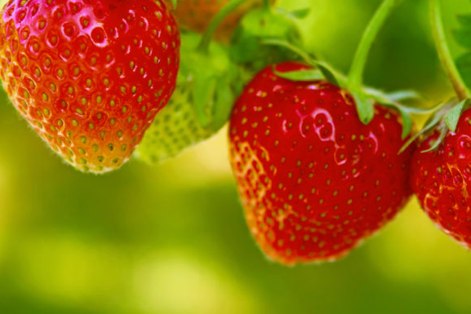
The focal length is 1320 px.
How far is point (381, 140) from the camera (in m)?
0.25
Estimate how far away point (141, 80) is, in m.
0.23
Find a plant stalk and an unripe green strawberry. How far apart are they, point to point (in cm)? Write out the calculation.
Plant stalk: pixel (443, 42), depth ≈ 25.2 cm
Unripe green strawberry: pixel (193, 102), depth ≈ 25.7 cm
Gap in the image plane ≈ 5.0 cm
Depth gap = 25.7 - 25.2 = 0.5 cm
Total distance = √(gap in the image plane² + depth gap²) = √(5.0² + 0.5²) = 5.0 cm
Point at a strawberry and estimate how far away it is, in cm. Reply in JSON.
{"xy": [88, 63], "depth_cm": 22.8}
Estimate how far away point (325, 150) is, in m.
0.25
